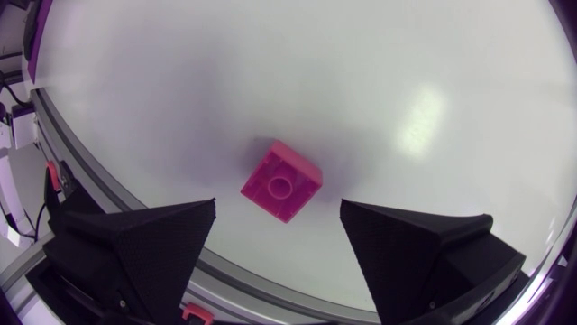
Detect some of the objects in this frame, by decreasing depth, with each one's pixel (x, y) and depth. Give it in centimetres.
- red clamp: [190, 309], 13.2 cm
- pink plastic block: [282, 183], 11.3 cm

